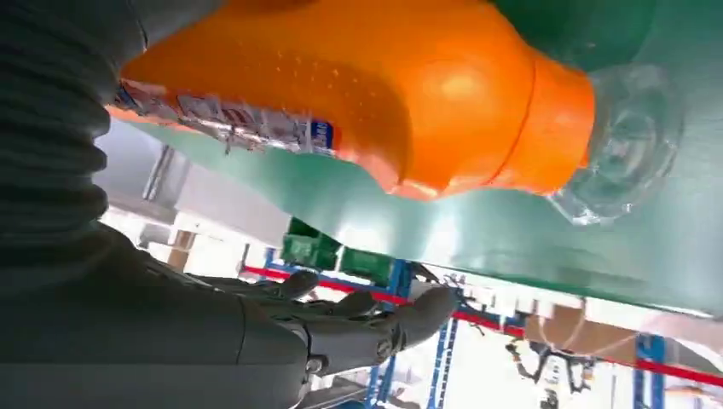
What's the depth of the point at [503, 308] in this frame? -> roughly 86.0 cm
